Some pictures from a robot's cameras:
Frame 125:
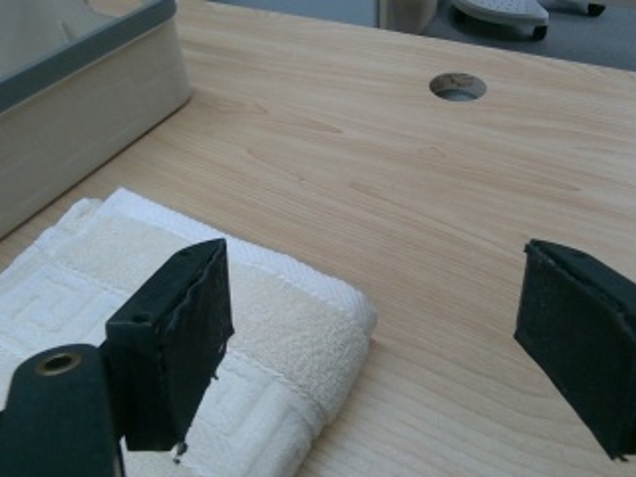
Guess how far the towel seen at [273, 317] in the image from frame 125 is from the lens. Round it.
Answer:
7 inches
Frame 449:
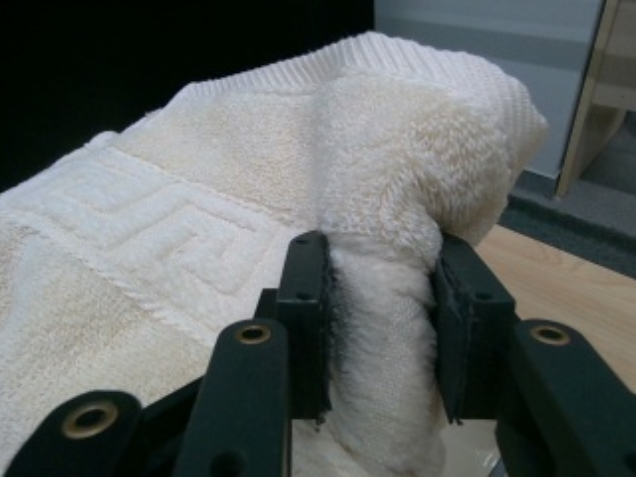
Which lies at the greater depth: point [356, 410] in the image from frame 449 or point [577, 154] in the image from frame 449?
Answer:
point [577, 154] in the image from frame 449
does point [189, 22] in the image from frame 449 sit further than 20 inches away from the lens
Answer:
yes
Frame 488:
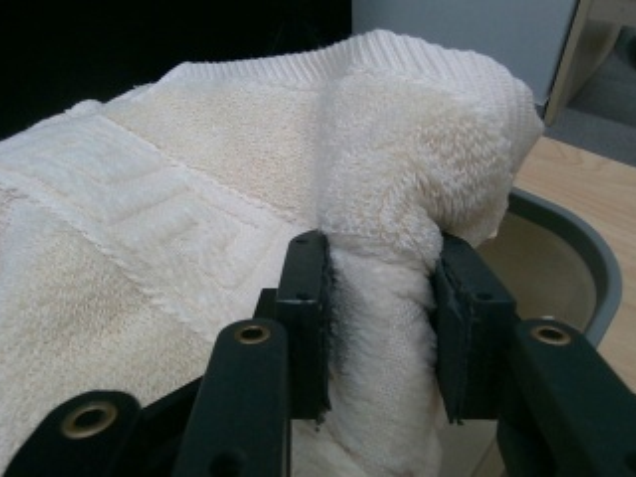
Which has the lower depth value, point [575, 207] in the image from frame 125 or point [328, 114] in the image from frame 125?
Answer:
point [575, 207] in the image from frame 125
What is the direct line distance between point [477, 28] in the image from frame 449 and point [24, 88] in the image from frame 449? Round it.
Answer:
43 inches
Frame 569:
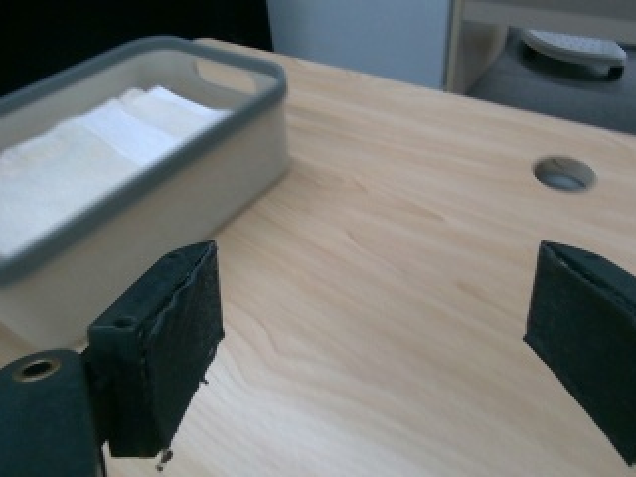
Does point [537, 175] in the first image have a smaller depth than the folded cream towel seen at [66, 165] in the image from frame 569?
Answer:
yes
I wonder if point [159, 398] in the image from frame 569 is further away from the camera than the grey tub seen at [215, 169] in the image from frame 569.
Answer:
no
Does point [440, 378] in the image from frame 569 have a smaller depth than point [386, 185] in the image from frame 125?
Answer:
yes
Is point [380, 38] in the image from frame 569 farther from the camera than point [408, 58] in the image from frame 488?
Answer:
yes
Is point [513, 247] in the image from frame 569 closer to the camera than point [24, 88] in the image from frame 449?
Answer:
yes
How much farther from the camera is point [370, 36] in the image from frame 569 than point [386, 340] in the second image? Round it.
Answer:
54 inches
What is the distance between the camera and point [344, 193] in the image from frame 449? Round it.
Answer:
4 inches
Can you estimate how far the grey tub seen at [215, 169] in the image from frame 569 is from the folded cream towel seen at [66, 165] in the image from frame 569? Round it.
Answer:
5 inches
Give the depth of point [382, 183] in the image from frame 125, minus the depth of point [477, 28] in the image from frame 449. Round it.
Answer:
-35 inches
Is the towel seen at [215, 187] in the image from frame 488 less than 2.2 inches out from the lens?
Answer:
no
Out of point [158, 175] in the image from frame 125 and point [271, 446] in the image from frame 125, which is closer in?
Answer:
point [271, 446] in the image from frame 125
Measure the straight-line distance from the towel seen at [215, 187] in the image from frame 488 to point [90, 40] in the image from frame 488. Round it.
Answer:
36 inches
